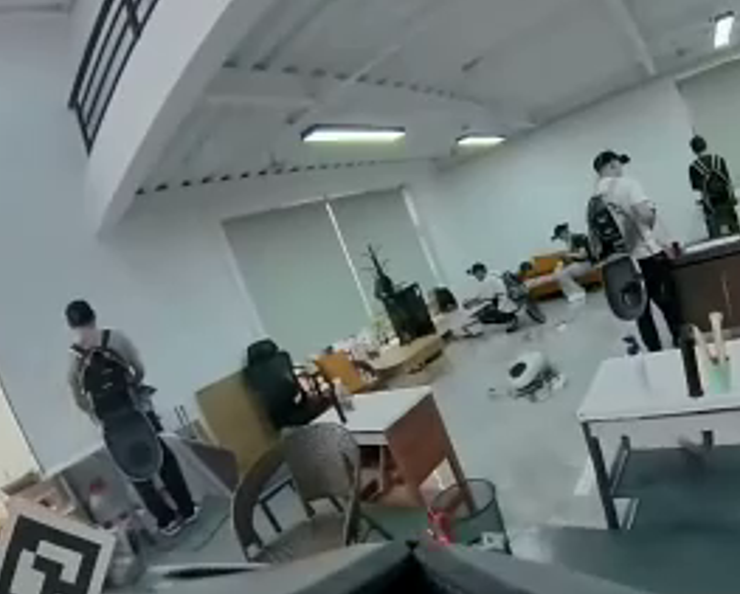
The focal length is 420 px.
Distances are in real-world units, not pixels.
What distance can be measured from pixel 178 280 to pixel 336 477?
3.333 metres

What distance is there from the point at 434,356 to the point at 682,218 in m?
3.747

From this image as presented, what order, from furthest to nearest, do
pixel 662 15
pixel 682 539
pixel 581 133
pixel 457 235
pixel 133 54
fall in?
pixel 457 235 > pixel 581 133 > pixel 662 15 > pixel 133 54 > pixel 682 539

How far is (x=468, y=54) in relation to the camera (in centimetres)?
348.0

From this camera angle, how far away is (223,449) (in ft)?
5.316

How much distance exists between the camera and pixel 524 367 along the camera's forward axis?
3.474 m

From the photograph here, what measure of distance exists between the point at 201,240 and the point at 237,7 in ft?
9.808

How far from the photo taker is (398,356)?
16.228 ft

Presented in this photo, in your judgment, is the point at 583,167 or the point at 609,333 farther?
the point at 583,167

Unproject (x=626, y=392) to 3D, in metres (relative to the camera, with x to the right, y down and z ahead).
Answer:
(0.795, 0.290, 1.157)

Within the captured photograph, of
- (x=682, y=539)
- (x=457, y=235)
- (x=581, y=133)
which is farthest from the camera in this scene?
(x=457, y=235)

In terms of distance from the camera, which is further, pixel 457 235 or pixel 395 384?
pixel 457 235

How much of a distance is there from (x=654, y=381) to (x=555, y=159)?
4925mm

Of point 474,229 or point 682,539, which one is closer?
point 682,539

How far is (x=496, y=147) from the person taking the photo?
563.7 cm

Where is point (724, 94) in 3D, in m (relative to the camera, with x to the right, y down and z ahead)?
(4.292, -2.655, 4.019)

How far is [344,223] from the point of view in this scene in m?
5.560

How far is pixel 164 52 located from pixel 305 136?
1364 millimetres

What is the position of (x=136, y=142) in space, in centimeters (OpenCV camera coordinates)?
(-148.8, -99.2, 253.0)

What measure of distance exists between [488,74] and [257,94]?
8.257ft

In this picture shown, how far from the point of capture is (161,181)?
3.931 meters

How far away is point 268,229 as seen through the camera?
495.4 centimetres

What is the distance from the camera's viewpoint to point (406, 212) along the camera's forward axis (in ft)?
19.884
